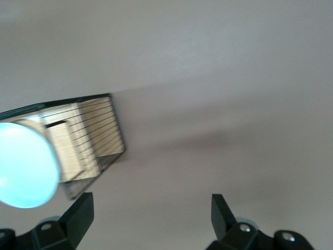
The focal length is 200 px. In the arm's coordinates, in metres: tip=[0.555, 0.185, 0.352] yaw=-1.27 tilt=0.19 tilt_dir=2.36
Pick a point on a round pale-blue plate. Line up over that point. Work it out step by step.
Round pale-blue plate: pixel (23, 164)
Going straight down, the gripper lands at: (185, 120)
Gap right in the picture ≈ -0.322 m
Gap up in the picture ≈ -0.067 m
Picture right, in the arm's axes = (cos(yaw), sin(yaw)) = (cos(-1.27), sin(-1.27)) = (0.296, -0.955)
Picture up, in the arm's axes = (-sin(yaw), cos(yaw)) = (0.955, 0.296)
Move = gap right × picture right + gap up × picture up = -0.322 × (0.296, -0.955) + (-0.067) × (0.955, 0.296) = (-0.159, 0.288) m
Goal = tip + move = (0.555, 0.185) + (-0.159, 0.288) = (0.396, 0.473) m
Distance to move = √((-0.159)² + 0.288²) = 0.329 m
Already lined up (within 0.02 m)? 0.329 ≥ 0.02, so no
